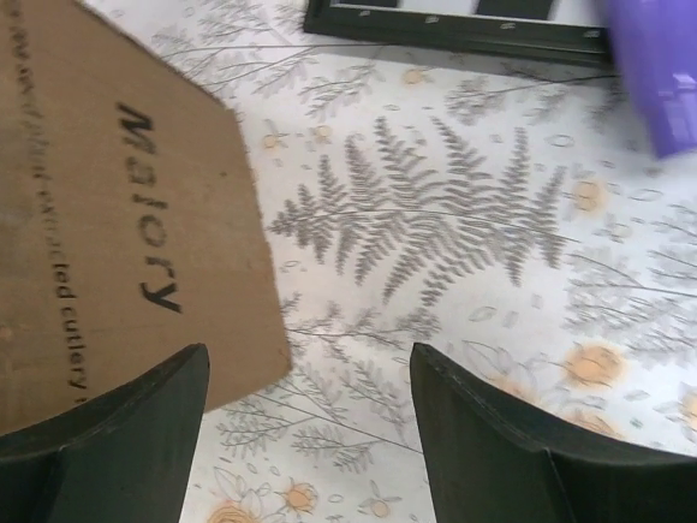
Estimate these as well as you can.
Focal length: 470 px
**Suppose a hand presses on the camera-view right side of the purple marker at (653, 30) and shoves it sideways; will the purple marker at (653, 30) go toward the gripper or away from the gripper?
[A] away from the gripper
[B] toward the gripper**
[B] toward the gripper

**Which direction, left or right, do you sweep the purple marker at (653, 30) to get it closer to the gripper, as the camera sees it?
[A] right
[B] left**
[B] left

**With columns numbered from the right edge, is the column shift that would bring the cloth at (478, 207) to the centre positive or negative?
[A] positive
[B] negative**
[A] positive

